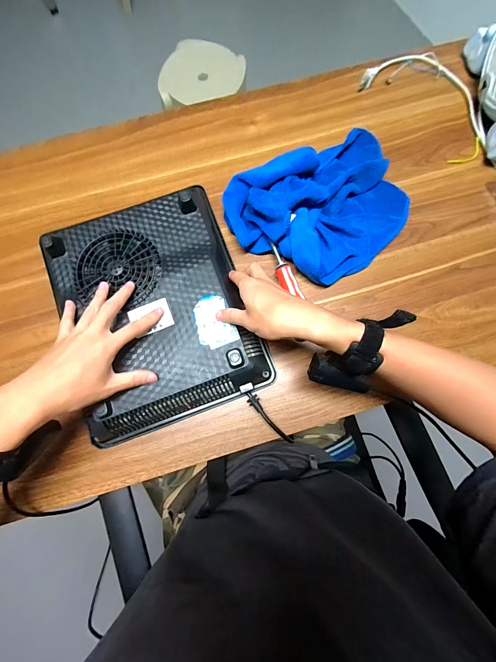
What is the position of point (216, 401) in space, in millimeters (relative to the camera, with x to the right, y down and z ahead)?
(-45, 101, 406)

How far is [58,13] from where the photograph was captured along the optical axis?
154.2 centimetres

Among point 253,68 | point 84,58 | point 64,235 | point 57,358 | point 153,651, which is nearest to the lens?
point 153,651

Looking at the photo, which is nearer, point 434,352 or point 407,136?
point 434,352

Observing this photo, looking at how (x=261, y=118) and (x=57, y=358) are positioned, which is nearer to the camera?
(x=57, y=358)

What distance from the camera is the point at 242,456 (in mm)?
541

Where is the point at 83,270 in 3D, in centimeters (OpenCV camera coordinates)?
(-23.4, -8.7, 40.6)

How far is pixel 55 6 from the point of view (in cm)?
152.2

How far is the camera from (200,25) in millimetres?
1741

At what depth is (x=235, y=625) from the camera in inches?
9.58

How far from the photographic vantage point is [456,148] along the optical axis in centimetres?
51.9

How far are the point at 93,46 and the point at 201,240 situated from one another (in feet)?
6.891

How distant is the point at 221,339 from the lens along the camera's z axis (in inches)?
15.05

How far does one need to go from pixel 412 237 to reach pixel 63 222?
58.1 cm

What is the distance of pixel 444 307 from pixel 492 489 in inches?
11.27

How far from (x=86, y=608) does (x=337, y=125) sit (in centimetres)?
98.0

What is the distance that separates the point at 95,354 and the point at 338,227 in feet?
1.281

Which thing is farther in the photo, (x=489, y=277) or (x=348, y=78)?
(x=348, y=78)

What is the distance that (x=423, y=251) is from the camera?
1.540 feet

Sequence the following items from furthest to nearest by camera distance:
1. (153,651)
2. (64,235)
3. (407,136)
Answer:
1. (407,136)
2. (64,235)
3. (153,651)

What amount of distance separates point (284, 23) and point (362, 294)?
7.499ft

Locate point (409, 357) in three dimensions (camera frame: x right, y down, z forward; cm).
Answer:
(15.8, 2.5, 27.9)

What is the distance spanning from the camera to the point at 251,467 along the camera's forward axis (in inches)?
20.44
